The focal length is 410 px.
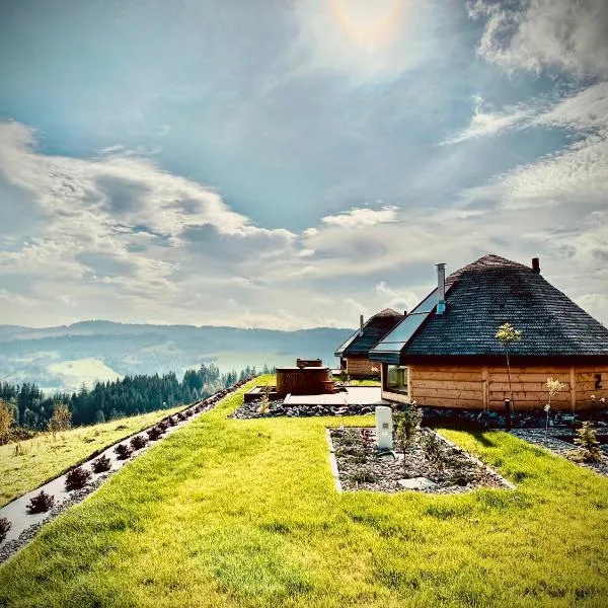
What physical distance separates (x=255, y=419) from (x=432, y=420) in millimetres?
6909

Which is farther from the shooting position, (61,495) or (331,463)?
(331,463)

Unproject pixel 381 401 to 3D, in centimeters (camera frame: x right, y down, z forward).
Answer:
(369, 465, 1933)

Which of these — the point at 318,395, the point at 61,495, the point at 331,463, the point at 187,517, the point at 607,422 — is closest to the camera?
the point at 187,517

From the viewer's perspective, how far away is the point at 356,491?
7906mm

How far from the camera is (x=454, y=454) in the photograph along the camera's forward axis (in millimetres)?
10508

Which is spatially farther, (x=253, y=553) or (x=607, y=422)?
(x=607, y=422)

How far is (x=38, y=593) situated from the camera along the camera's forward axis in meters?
4.96

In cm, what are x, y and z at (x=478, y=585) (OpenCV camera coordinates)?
(211, 340, 491)

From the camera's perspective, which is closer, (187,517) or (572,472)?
(187,517)

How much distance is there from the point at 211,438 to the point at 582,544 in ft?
32.6

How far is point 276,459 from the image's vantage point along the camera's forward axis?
405 inches

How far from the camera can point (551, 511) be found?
22.8 feet

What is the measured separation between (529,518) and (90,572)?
6.69m

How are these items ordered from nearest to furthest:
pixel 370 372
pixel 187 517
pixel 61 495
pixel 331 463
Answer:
pixel 187 517, pixel 61 495, pixel 331 463, pixel 370 372

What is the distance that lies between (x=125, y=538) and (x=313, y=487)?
3490 mm

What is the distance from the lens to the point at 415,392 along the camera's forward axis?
17344mm

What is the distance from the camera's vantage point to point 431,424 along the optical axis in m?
14.5

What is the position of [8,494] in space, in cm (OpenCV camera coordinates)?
(-744, 478, 1023)

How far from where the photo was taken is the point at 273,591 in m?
4.86

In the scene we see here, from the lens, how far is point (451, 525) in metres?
6.50

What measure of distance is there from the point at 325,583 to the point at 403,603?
3.11 feet

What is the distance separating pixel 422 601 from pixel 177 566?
3130 millimetres
